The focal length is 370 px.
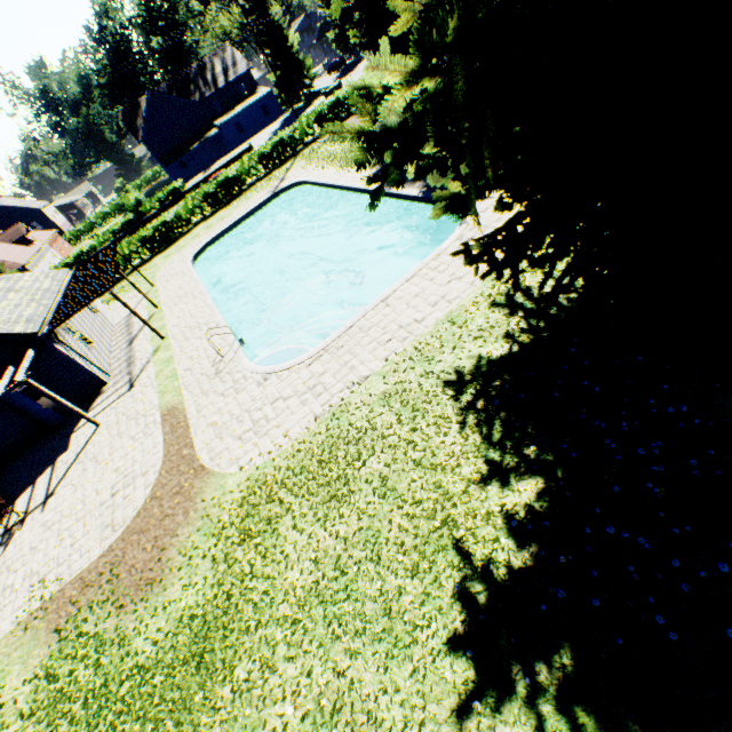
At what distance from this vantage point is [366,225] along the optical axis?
22.4 meters

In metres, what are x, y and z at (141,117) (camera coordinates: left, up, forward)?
(34.60, 38.30, 56.34)

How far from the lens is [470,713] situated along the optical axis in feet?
15.4

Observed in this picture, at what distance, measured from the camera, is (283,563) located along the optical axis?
7215 millimetres

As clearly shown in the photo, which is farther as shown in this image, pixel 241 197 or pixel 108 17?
pixel 108 17

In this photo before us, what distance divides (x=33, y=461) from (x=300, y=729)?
53.3ft

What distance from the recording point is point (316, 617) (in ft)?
20.5

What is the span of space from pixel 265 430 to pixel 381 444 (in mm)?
3668

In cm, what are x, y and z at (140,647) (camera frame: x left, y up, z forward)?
(455, -568, 738)

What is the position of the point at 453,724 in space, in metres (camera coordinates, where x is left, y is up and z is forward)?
(-1.12, -4.60, 4.69)

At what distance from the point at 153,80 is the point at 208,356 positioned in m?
77.1

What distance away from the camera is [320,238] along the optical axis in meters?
24.8

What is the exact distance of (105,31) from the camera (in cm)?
6894

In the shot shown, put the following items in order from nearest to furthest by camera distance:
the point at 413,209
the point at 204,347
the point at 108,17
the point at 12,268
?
the point at 204,347 → the point at 413,209 → the point at 12,268 → the point at 108,17

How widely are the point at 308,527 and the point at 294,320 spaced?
1221 centimetres

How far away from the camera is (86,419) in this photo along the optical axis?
1432cm

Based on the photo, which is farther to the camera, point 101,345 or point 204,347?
point 101,345

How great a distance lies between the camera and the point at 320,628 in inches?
241

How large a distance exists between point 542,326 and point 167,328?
684 inches

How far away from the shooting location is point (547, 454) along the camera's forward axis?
635 centimetres

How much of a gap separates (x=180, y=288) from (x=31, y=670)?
60.0 ft

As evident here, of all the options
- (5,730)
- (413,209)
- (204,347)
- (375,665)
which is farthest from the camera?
(413,209)

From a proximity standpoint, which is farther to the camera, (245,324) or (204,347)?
(245,324)
